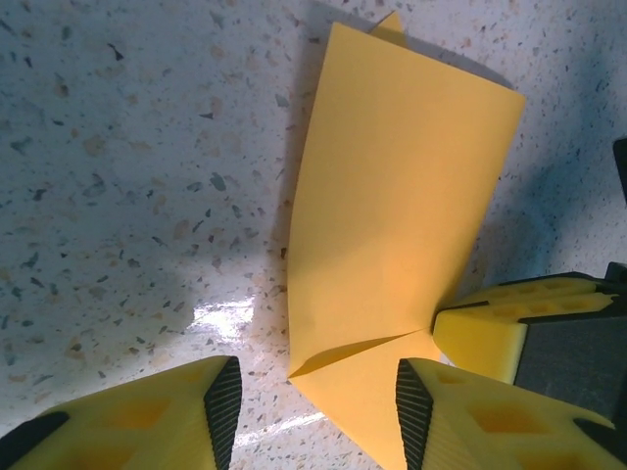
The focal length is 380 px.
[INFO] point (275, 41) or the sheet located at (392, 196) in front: point (275, 41)
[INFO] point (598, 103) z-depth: 19.0 cm
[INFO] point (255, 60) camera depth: 9.1 cm
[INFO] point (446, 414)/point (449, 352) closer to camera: point (446, 414)
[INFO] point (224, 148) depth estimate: 9.4 cm
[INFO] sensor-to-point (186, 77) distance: 8.4 cm
